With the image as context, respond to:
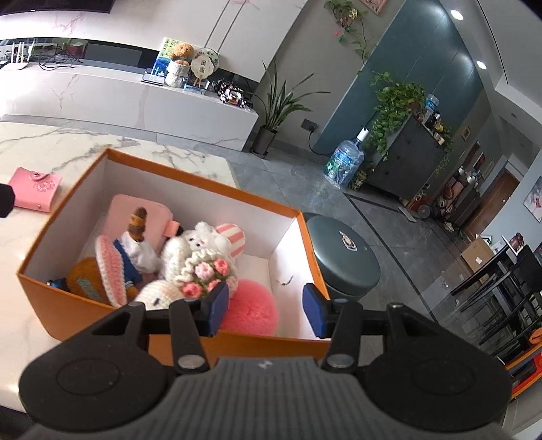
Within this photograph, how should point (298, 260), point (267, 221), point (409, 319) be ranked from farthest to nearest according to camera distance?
point (267, 221) → point (298, 260) → point (409, 319)

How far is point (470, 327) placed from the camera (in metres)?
1.521

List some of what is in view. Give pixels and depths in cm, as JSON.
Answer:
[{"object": "stool", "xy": [342, 257], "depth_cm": 55.8}]

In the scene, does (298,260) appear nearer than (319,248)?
Yes

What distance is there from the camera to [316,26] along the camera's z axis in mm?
1418

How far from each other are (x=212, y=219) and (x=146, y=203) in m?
0.096

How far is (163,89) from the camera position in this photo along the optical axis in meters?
1.234

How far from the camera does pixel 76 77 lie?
93.1 centimetres

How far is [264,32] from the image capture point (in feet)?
4.447

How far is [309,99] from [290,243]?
1.901 meters

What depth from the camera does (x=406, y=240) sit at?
2.123 meters

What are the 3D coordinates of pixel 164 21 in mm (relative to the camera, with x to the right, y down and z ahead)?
(-638, -1293, 1090)

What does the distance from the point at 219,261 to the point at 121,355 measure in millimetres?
179

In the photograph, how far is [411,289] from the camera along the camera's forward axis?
1480 millimetres

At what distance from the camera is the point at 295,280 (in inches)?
12.74

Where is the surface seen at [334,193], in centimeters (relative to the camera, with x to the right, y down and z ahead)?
(55.9, -28.6, 202.6)

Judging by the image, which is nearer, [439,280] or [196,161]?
[196,161]

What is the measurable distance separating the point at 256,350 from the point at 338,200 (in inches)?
74.79
